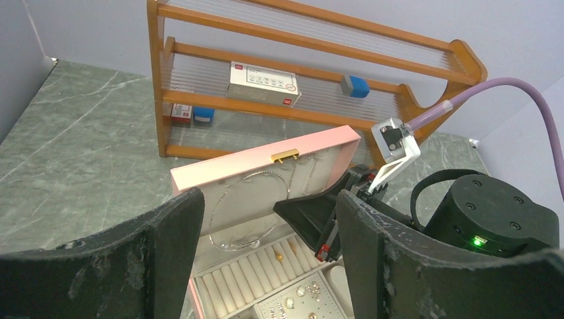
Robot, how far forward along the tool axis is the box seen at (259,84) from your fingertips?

Approx. 0.302 m.

